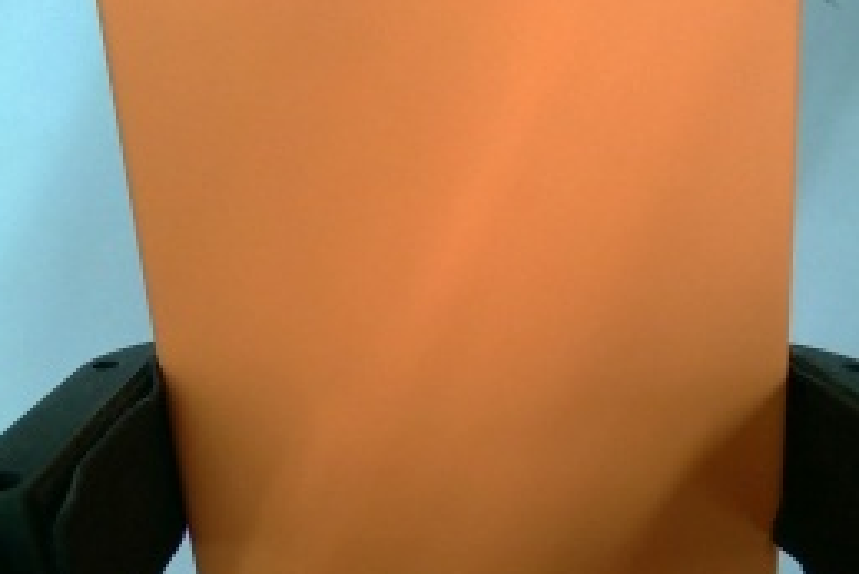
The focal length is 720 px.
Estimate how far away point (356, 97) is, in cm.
7.2
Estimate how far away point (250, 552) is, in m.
0.083
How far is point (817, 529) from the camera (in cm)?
7.7
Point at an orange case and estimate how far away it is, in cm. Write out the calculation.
Location: (465, 177)
Endpoints: (170, 384), (781, 384)
Size in the image = 781 - 170 = 611 px
True size ≈ 6.7 cm
Depth = focal length * true size / size in the image = 720 * 6.7 / 611 = 7.9 cm
